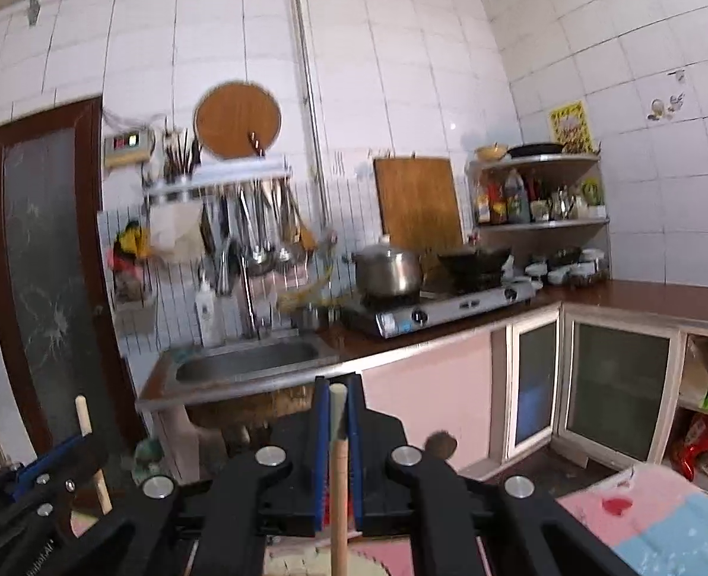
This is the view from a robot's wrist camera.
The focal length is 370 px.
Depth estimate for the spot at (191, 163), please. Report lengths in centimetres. Around 127.1cm
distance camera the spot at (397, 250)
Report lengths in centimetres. Around 122.4cm
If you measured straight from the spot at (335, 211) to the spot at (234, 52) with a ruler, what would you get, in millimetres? Around 876mm
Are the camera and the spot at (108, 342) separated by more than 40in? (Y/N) Y
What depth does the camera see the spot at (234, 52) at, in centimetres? Around 132.4cm
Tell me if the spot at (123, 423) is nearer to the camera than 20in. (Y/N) N
